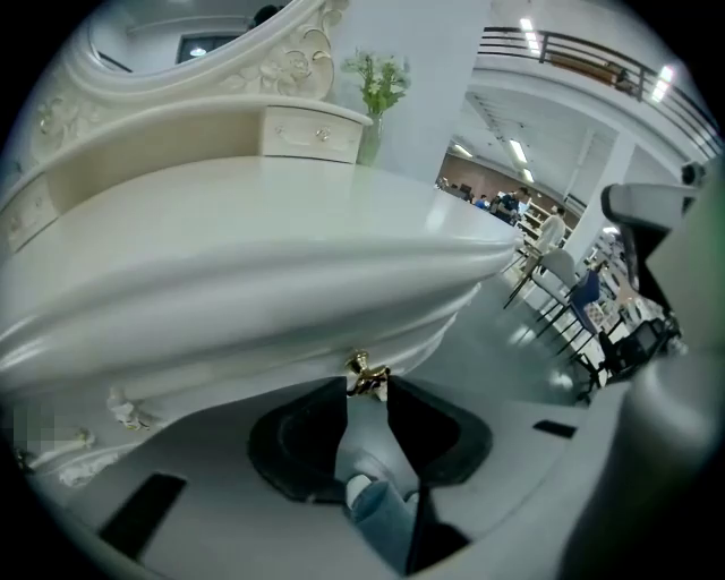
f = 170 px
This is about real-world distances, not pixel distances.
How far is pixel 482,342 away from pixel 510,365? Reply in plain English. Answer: Estimated: 286 mm.
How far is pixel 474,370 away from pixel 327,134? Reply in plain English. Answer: Estimated: 1299 mm.
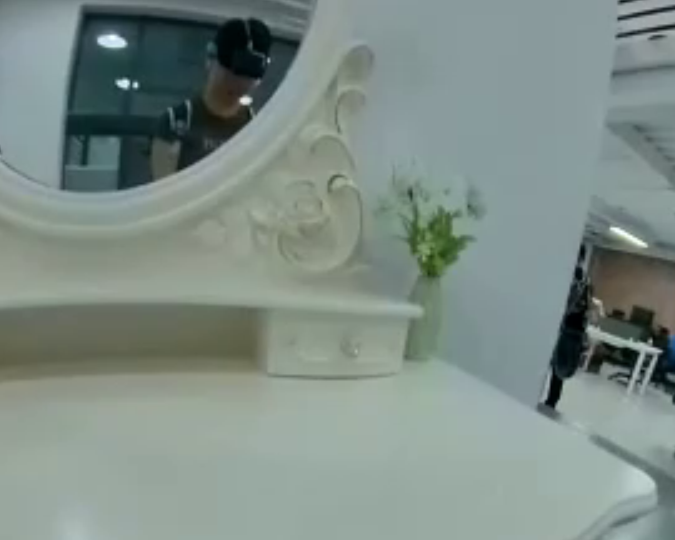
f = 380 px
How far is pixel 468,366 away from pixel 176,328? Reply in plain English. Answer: Estimated: 518 mm.
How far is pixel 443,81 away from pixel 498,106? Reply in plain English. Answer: Estimated: 121 mm.
